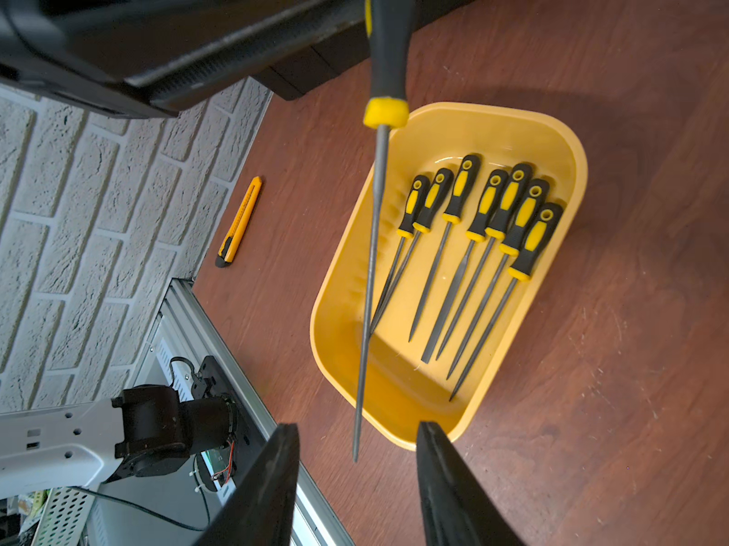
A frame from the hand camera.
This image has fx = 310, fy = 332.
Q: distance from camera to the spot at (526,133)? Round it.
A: 23 centimeters, roughly.
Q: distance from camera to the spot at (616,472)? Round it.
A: 21 centimeters, roughly.
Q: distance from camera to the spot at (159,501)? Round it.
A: 51 centimeters, roughly.
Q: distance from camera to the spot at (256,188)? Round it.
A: 49 centimeters, roughly.
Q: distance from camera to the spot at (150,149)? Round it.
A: 49 centimeters, roughly.
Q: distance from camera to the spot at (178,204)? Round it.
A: 56 centimeters, roughly.
